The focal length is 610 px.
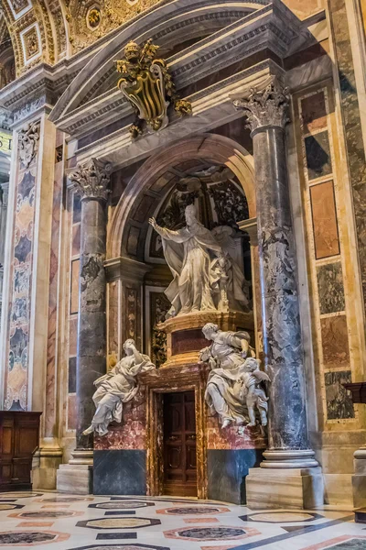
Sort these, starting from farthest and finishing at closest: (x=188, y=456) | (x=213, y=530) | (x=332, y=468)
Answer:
(x=188, y=456) > (x=332, y=468) > (x=213, y=530)

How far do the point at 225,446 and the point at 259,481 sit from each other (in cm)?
75

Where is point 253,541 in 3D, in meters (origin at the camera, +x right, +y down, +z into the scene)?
(0.60, 2.24, 5.18)

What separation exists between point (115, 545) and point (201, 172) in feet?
25.1

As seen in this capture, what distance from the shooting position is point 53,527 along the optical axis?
6.09 meters

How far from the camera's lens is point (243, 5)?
9953 mm

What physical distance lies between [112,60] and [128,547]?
905 cm

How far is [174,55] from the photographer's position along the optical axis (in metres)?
10.1

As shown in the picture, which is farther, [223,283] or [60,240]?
[60,240]

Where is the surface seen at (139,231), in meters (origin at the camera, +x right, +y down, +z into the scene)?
(-0.83, -0.83, 11.64)

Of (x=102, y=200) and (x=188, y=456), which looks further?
(x=102, y=200)

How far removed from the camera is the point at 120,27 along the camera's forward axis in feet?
39.5

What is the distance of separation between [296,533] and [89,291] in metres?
6.30

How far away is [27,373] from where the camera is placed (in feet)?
38.7

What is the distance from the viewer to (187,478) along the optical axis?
9.36m

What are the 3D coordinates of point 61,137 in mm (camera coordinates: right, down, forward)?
(-2557, -2885, 12930)

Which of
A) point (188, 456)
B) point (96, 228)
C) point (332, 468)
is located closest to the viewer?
point (332, 468)

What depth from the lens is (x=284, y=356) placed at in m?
8.20

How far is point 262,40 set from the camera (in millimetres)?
9195

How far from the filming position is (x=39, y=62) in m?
13.2

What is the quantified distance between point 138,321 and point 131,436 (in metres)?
2.46

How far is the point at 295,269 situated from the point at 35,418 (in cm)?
582

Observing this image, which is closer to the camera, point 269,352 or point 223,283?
point 269,352
